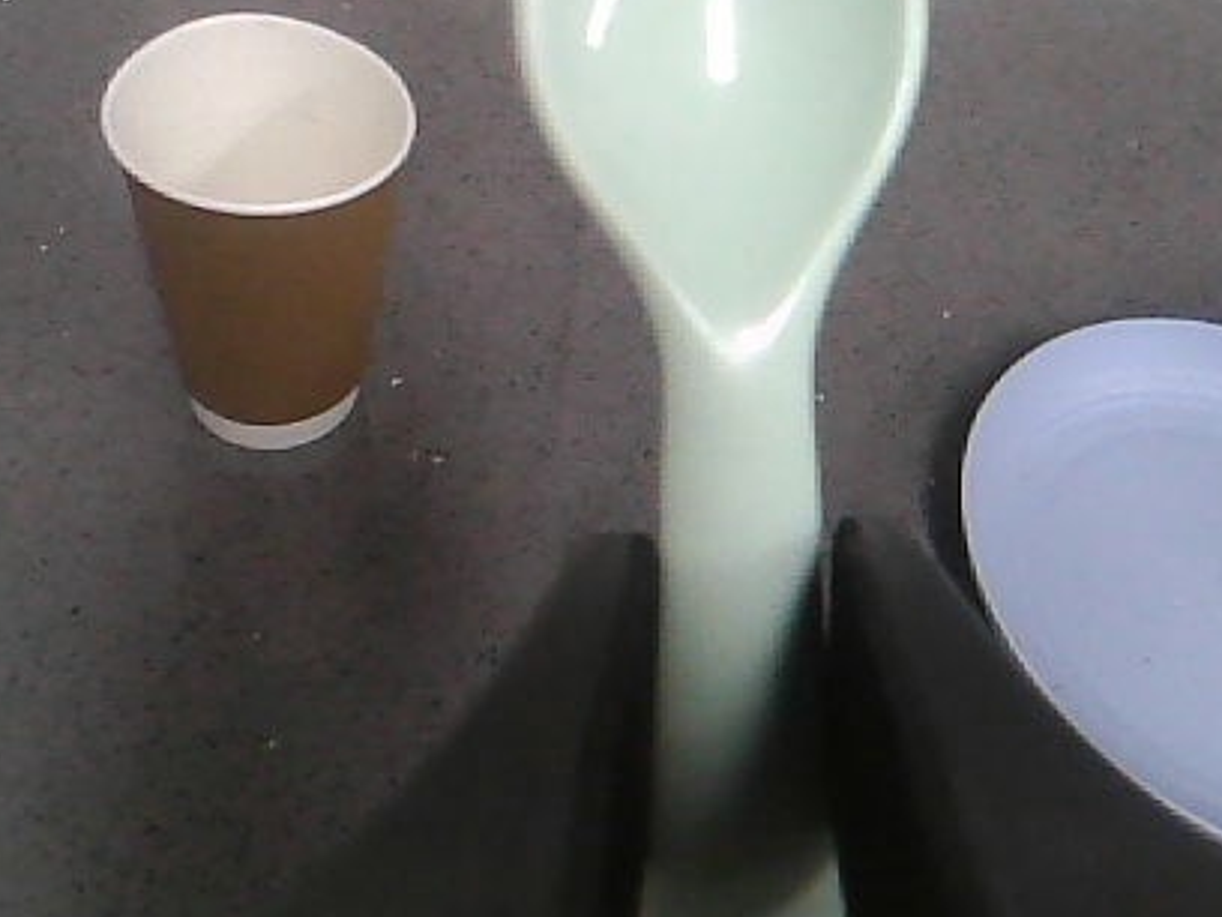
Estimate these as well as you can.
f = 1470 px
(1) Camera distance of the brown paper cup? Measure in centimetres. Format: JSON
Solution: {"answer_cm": 49.1}
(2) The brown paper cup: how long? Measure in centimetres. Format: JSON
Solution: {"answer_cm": 13.9}
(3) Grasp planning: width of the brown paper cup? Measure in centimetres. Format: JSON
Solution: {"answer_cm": 8.0}
